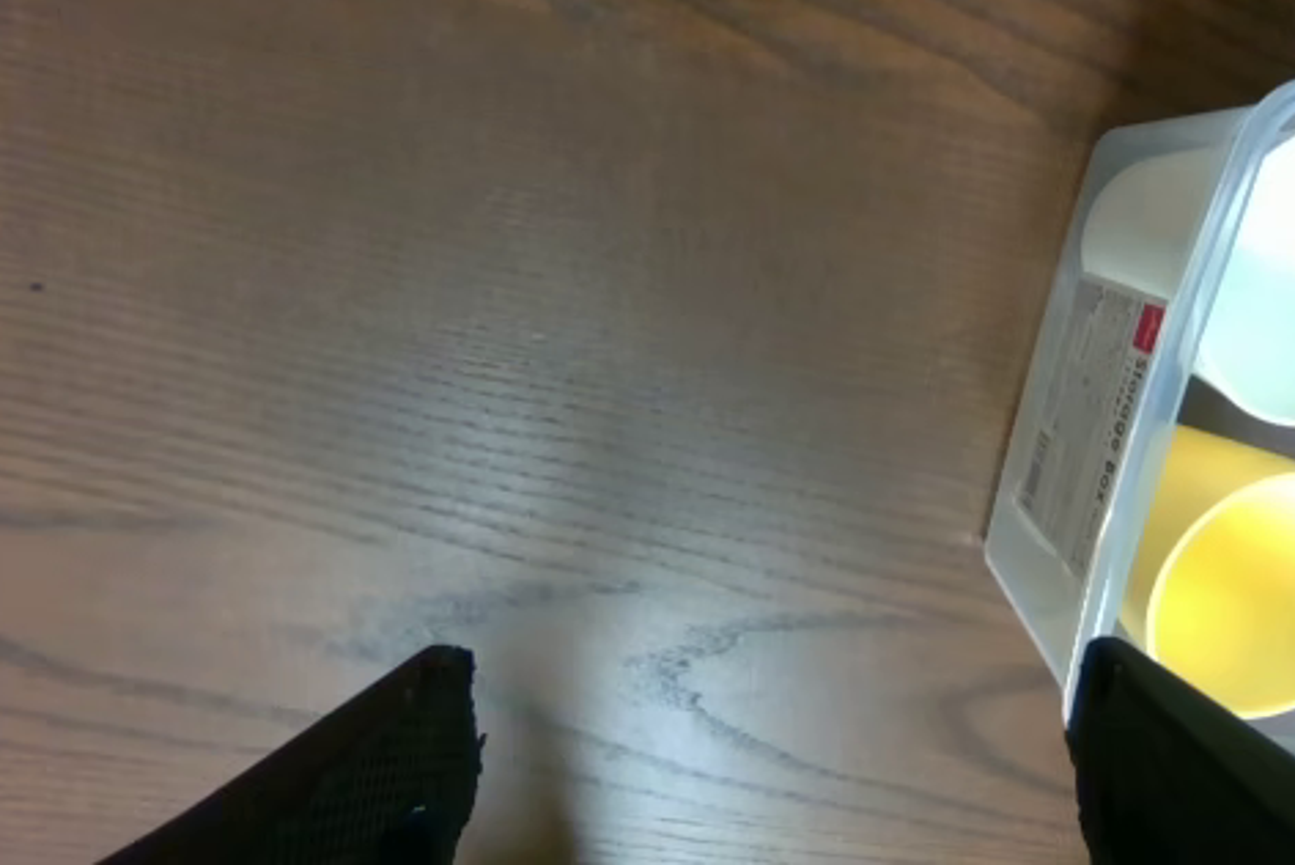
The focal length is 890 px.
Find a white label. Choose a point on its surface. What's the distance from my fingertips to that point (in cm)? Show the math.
Where the fingertips would meet: pixel (745, 688), depth ~ 9.5 cm
White label: pixel (1098, 372), depth ~ 25.3 cm
Forward = object depth - fingertip depth = 25.3 - 9.5 = 15.8 cm
Right of the fingertips ~ 9.9 cm
Down from the fingertips ~ -3.4 cm
Total distance = sqrt(forward**2 + right**2 + down**2) = sqrt(15.8**2 + 9.9**2 + (-3.4)**2) = 19.0 cm
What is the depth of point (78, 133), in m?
0.258
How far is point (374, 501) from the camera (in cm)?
29.8
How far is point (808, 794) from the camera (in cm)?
35.0
